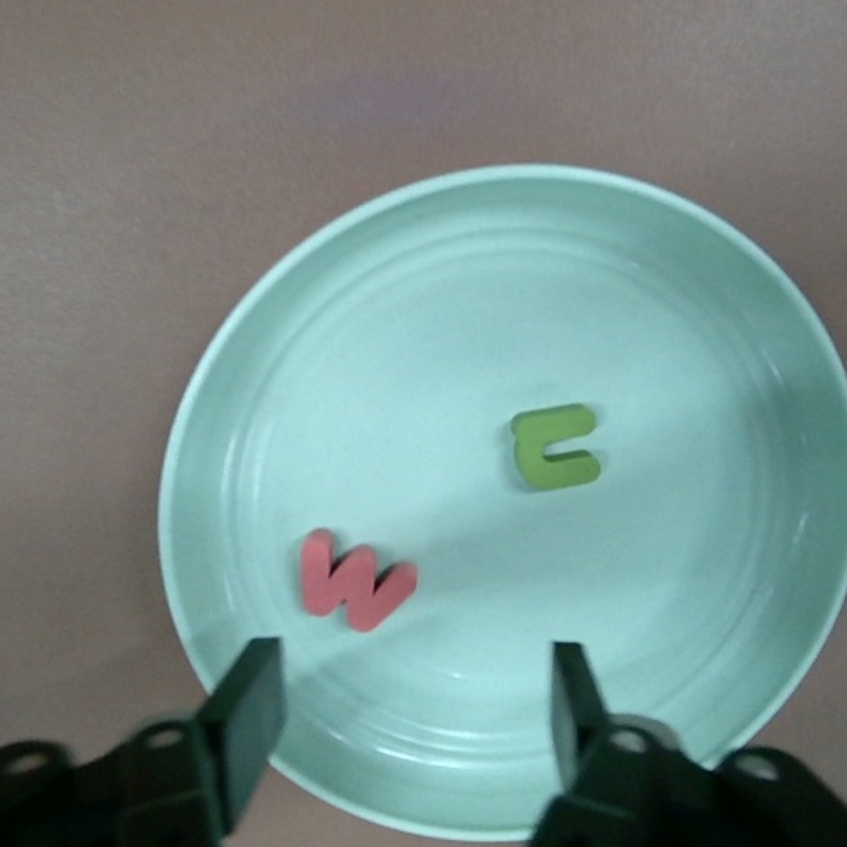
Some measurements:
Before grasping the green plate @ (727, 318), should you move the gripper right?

Yes.

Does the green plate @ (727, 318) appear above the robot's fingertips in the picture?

Yes.

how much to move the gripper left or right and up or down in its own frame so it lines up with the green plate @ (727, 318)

0.087 meters to the right, 0.087 meters up.

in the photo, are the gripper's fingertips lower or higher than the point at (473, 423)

Lower.

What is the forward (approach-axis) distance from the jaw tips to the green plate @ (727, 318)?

0.043 meters.

